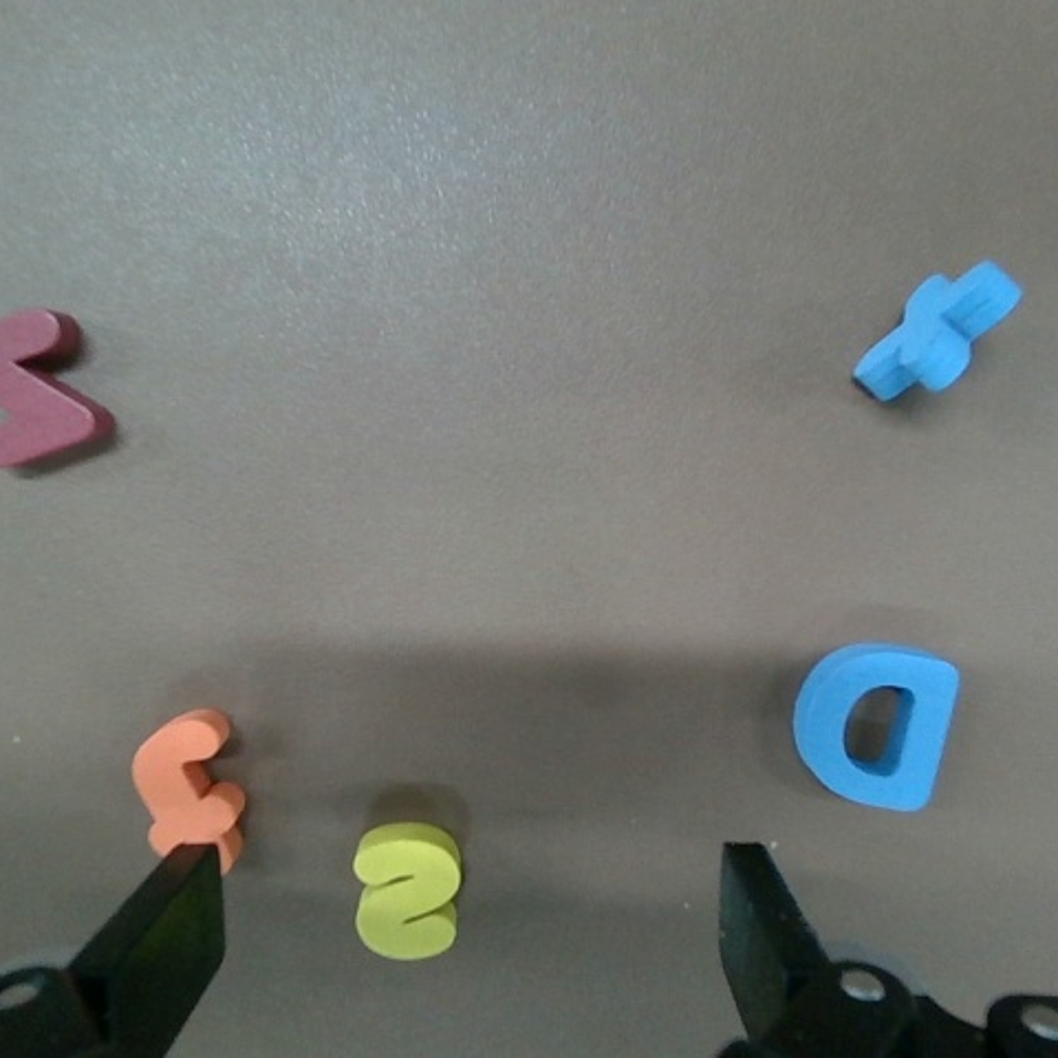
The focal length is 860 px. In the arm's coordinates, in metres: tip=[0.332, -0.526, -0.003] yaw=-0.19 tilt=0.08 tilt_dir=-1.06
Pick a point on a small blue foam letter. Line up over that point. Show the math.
Small blue foam letter: pixel (900, 781)
Spot straight below the gripper: (474, 841)
Gap right in the image ~ 0.084 m
Gap up in the image ~ 0.012 m
Image right, in the arm's axes = (cos(yaw), sin(yaw)) = (cos(-0.19), sin(-0.19)) = (0.982, -0.189)
Image up, in the arm's axes = (-sin(yaw), cos(yaw)) = (0.189, 0.982)
Move = gap right * image right + gap up * image up = 0.084 * (0.982, -0.189) + 0.012 * (0.189, 0.982) = (0.085, -0.004) m
New position = tip + move = (0.332, -0.526) + (0.085, -0.004) = (0.417, -0.530) m
Distance to move = sqrt(0.085**2 + (-0.004)**2) = 0.085 m
Lined up before moving (within 0.02 m)? 0.085 >= 0.02, so no
